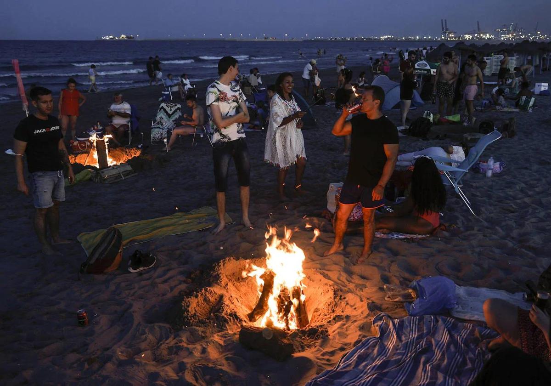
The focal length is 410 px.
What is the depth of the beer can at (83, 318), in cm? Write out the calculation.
Edge pixels: (82, 309), (82, 325)
True span across the view ≈ 15.1 cm
Apparent span = 325 − 309 = 16 px
Depth = focal length × true span ÷ apparent span = 410 × 15.1 ÷ 16 = 386.9 cm
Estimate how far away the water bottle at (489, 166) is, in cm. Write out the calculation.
Edge pixels: (491, 157), (488, 177)
True span across the view ≈ 37.5 cm
Apparent span = √((491 − 488)² + (177 − 157)²) = 20 px
Depth = focal length × true span ÷ apparent span = 410 × 37.5 ÷ 20 = 768.8 cm
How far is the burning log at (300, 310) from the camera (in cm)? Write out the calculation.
Edge pixels: (296, 287), (304, 328)
True span across the view ≈ 40.0 cm
Apparent span = √((304 − 296)² + (328 − 287)²) = 42 px
Depth = focal length × true span ÷ apparent span = 410 × 40.0 ÷ 42 = 390.5 cm
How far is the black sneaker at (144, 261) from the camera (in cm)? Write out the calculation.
Edge pixels: (129, 261), (156, 261)
True span across the view ≈ 31.9 cm
Apparent span = 156 − 129 = 27 px
Depth = focal length × true span ÷ apparent span = 410 × 31.9 ÷ 27 = 484.4 cm
